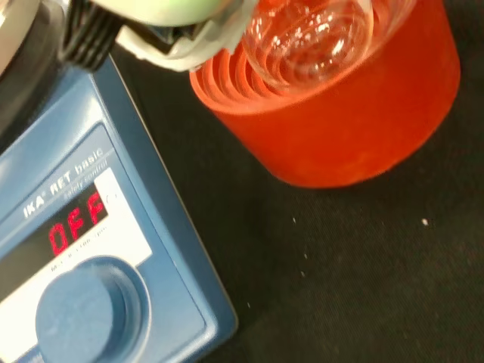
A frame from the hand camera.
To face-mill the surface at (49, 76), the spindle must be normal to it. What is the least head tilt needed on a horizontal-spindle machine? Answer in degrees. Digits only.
3

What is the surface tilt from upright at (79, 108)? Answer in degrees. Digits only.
70

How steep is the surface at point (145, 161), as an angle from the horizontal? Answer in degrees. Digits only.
85

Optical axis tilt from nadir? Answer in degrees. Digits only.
46

